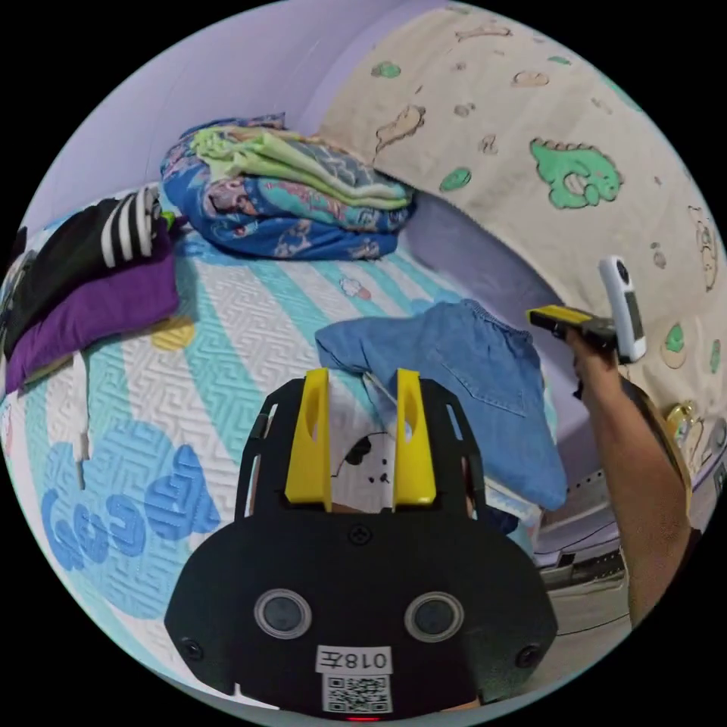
The depth at the spot at column 336, row 224 is 0.44 m.
The distance from the camera to the spot at column 294, row 194 is 0.32 m.
The range from the camera to the spot at column 321, row 235 is 0.44 m.
Between the spot at column 316, row 234 and the spot at column 228, row 307, the one lying at greater depth is the spot at column 316, row 234.
distance from the spot at column 294, row 194 to the spot at column 241, row 301 is roughly 0.25 m
From the lens, the spot at column 257, row 294 is about 0.32 m away.
The Euclidean distance from the spot at column 321, row 235 to the spot at column 257, row 294 measures 0.24 m.
The spot at column 241, row 301 is at a depth of 0.30 m.
